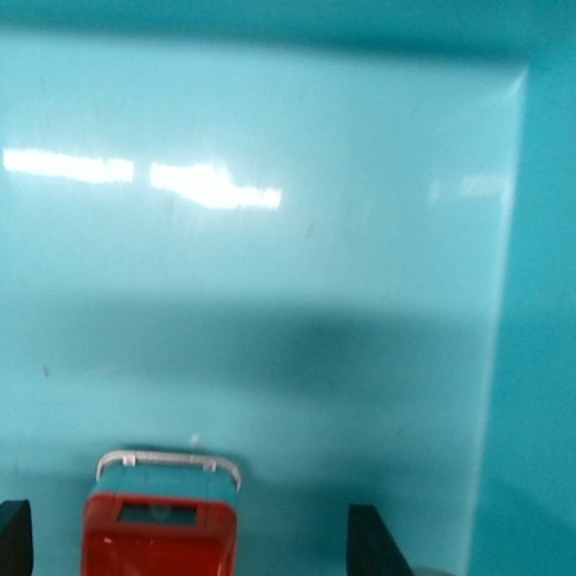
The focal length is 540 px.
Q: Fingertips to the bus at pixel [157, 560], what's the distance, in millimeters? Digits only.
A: 17
